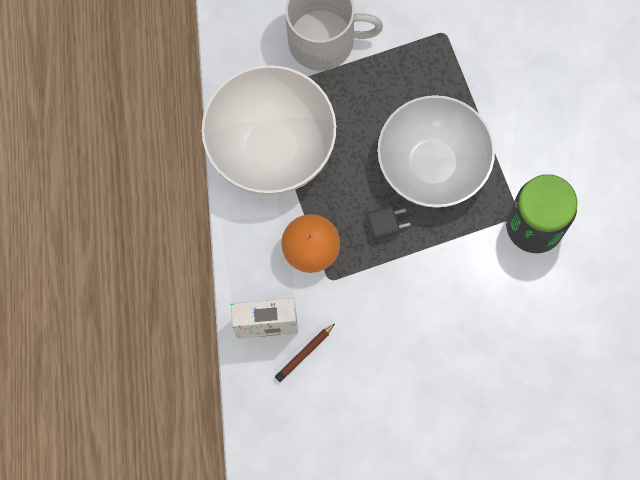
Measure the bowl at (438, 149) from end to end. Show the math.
True size: about 14.3 cm
Endpoints: (385, 176), (487, 125)
Apparent size = sqrt((487 - 385)^2 + (176 - 125)^2) = 114 px
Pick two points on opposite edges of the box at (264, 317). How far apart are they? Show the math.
True size: about 7.7 cm
Endpoints: (232, 321), (296, 315)
Apparent size = sqrt((296 - 232)^2 + (321 - 315)^2) = 64 px
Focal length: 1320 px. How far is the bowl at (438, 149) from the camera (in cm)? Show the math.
Depth = focal length * true size / apparent size = 1320 * 14.3 / 114 = 165.6 cm
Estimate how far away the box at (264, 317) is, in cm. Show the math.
Depth = focal length * true size / apparent size = 1320 * 7.7 / 64 = 158.8 cm
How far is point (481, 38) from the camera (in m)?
1.725
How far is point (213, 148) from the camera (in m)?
1.649
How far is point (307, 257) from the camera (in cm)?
159.3
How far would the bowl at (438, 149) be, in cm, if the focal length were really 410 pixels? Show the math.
Depth = focal length * true size / apparent size = 410 * 14.3 / 114 = 51.4 cm
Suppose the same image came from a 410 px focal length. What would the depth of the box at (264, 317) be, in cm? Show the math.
Depth = focal length * true size / apparent size = 410 * 7.7 / 64 = 49.3 cm
